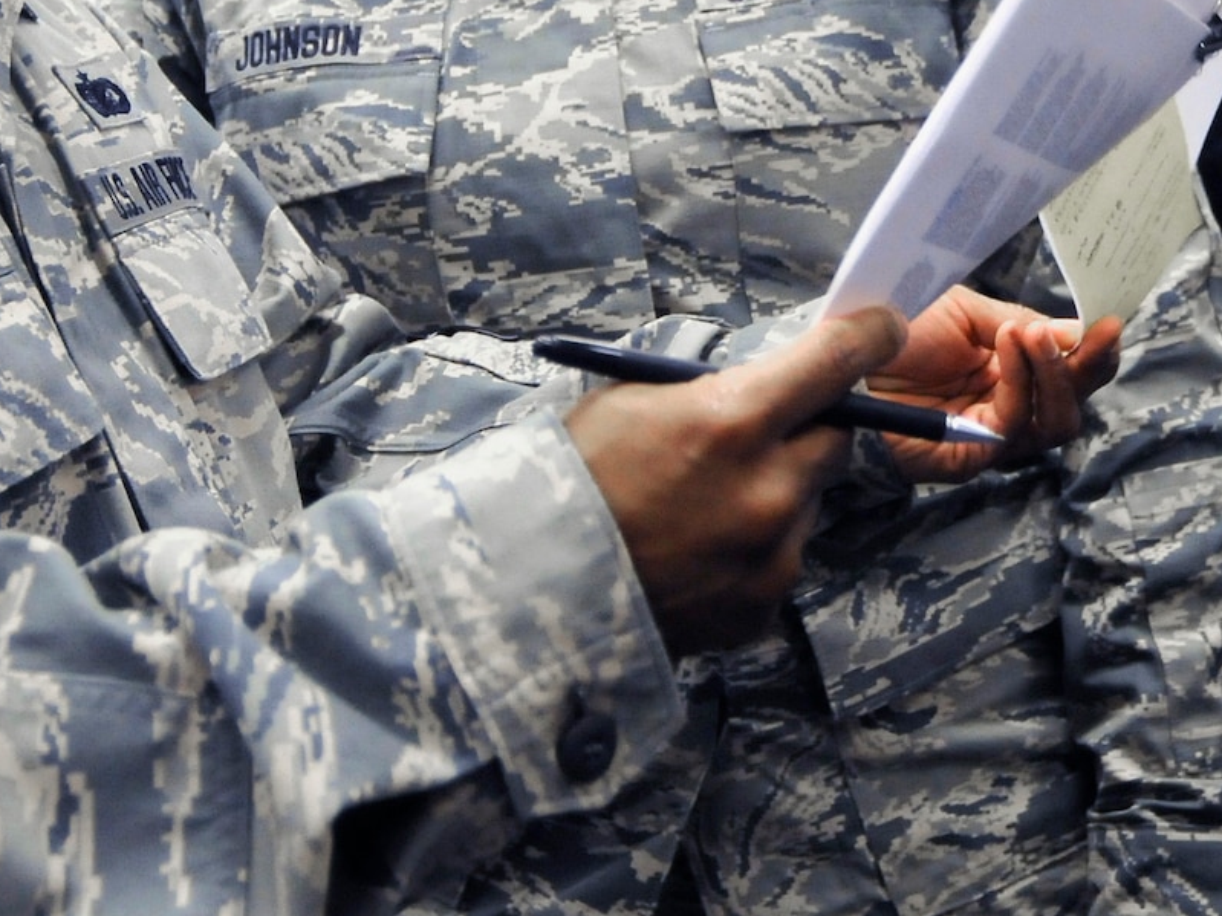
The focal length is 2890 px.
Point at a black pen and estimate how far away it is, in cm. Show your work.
Position in the image: (834, 413)
Edges: (534, 346), (999, 438)
Apparent size = √((999 - 534)² + (438 - 346)²) = 474 px
Actual size ≈ 15.7 cm
Distance = focal length × actual size / apparent size = 2890 × 15.7 / 474 = 95.7 cm
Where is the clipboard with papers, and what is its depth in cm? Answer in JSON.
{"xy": [1109, 28], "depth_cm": 100.0}
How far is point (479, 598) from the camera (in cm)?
88.8
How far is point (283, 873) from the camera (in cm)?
86.3
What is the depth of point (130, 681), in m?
0.881
